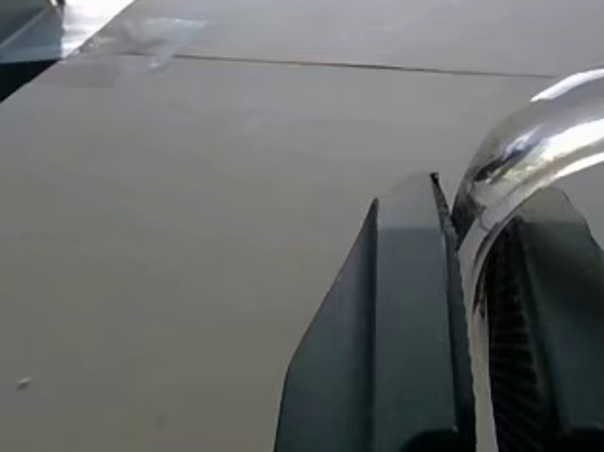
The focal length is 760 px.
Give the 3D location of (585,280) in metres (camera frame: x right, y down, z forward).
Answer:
(0.028, 0.005, 0.072)

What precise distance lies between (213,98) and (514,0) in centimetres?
13.8

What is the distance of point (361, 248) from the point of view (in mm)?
80

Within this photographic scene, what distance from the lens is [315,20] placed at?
36.2 centimetres

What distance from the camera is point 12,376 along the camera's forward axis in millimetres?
238

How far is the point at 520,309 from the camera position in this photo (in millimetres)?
72

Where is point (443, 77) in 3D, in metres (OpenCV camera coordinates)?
(0.055, -0.057, 0.284)

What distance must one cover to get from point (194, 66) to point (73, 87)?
0.067 m

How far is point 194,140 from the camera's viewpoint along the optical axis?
312mm

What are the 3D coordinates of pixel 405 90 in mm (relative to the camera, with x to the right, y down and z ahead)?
(40, -52, 286)

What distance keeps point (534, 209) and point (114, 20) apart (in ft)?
1.326

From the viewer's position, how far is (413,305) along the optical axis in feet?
0.232

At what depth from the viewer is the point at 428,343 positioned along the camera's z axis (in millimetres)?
67

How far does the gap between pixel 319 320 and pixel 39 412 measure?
17.0 centimetres

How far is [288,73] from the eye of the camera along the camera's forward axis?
328mm

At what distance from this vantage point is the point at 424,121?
0.267 metres
